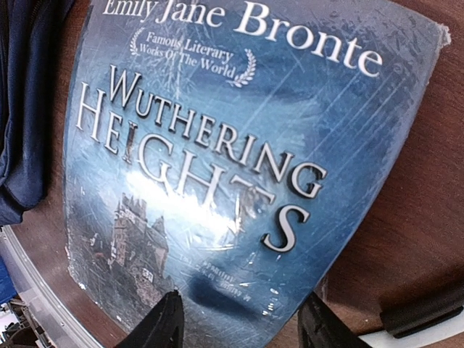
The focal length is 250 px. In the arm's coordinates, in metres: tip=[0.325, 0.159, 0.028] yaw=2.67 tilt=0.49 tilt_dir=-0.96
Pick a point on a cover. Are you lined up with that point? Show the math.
Cover: pixel (239, 145)
Spot straight below the gripper: (239, 304)
Offset right in the image ≈ 0.004 m
Offset up in the image ≈ 0.065 m
Image right, in the arm's axes = (cos(yaw), sin(yaw)) = (cos(2.67), sin(2.67)) = (-0.891, 0.454)
Image up, in the arm's axes = (-sin(yaw), cos(yaw)) = (-0.454, -0.891)
Move = offset right × image right + offset up × image up = 0.004 × (-0.891, 0.454) + 0.065 × (-0.454, -0.891) = (-0.033, -0.056) m
New position = tip + move = (0.325, 0.159) + (-0.033, -0.056) = (0.292, 0.103) m
Length of the move = √((-0.033)² + (-0.056)²) = 0.065 m
Lined up (within 0.02 m)? 0.065 ≥ 0.02, so no
